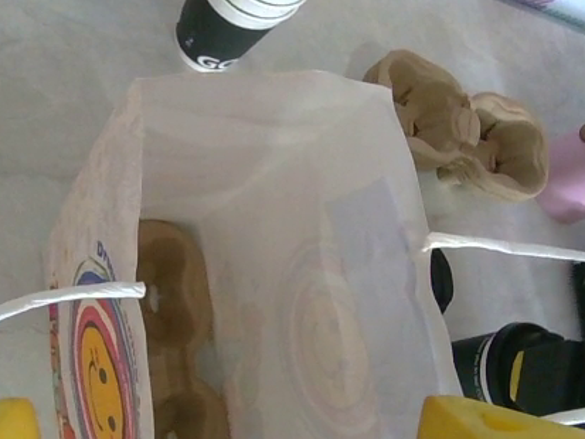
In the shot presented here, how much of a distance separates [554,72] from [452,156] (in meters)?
0.341

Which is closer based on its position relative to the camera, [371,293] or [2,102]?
[371,293]

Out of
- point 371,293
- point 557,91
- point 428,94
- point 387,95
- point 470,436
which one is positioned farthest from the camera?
point 557,91

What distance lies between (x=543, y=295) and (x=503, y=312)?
0.228ft

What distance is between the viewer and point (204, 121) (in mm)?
235

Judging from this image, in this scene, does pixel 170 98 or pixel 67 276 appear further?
pixel 67 276

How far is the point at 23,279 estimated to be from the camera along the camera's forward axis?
38.8 centimetres

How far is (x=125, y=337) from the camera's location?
0.187 meters

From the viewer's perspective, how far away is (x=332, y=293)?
0.936ft

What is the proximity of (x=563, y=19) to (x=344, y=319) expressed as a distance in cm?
77.7

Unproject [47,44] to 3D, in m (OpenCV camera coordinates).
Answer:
(-0.205, -0.147, 0.444)

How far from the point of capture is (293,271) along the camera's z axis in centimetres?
31.4

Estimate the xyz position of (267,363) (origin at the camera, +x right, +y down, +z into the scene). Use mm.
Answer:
(-16, 90, 349)

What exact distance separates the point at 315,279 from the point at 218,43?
254mm

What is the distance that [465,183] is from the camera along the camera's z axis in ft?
1.923

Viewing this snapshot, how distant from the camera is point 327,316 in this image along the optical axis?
28.9 centimetres

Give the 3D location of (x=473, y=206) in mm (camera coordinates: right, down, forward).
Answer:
(199, -15, 644)

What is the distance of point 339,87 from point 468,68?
524mm

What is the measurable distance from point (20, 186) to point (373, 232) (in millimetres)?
287

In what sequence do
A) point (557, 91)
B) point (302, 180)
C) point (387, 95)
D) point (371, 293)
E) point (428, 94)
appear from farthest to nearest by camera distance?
point (557, 91), point (428, 94), point (302, 180), point (371, 293), point (387, 95)

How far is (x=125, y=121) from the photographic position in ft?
0.610

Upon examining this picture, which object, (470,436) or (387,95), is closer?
(470,436)

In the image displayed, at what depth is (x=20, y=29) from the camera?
17.11 inches
